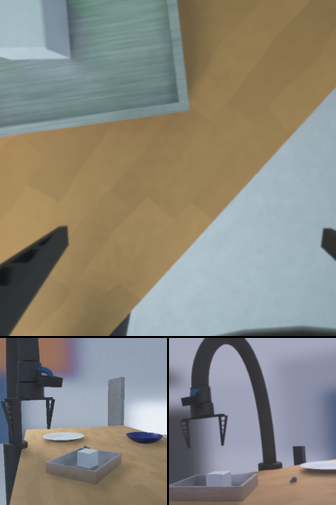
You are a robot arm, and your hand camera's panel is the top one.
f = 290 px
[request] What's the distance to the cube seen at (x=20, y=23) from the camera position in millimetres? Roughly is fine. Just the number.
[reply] 155
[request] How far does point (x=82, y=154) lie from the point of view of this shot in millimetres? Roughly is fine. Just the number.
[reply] 217
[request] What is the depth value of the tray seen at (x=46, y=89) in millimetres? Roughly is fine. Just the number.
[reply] 203
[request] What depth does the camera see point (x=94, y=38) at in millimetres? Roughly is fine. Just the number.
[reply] 195
